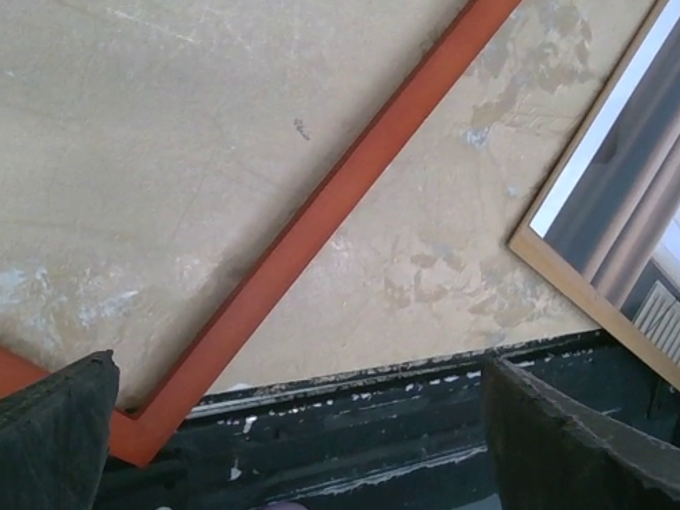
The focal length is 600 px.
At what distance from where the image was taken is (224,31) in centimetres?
26.4

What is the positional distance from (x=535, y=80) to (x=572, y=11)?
0.046 m

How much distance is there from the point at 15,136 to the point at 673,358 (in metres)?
0.499

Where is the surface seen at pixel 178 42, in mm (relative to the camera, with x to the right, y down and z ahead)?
(-70, -92, 257)

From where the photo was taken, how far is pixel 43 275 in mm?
258

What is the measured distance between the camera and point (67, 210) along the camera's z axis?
25.5 centimetres

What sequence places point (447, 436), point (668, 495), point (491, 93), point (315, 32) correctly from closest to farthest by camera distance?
point (668, 495) → point (315, 32) → point (491, 93) → point (447, 436)

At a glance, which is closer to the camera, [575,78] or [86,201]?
[86,201]

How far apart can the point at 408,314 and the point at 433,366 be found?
0.053 meters

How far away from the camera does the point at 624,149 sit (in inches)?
15.77

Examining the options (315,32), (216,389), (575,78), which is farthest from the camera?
(575,78)

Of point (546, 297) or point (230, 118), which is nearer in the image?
point (230, 118)

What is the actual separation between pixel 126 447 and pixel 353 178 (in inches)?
6.71

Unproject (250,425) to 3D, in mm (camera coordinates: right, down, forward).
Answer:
(-51, 97, 335)

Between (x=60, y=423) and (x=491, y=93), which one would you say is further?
(x=491, y=93)

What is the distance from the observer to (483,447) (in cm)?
43.2

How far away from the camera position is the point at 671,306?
47.2cm

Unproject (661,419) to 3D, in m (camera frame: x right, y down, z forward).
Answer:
(0.299, 0.153, 0.549)

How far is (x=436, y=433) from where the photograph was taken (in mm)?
410

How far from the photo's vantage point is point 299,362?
336mm

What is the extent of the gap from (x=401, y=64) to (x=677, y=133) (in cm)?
23.6

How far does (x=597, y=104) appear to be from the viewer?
38.1cm
